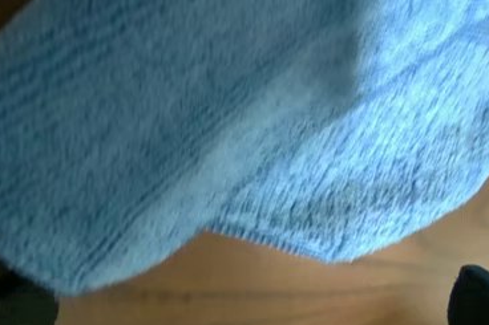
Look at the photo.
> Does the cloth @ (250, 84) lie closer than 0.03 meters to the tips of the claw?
No.
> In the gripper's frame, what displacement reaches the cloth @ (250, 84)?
Right 0.001 meters; up 0.037 meters; forward 0.029 meters.
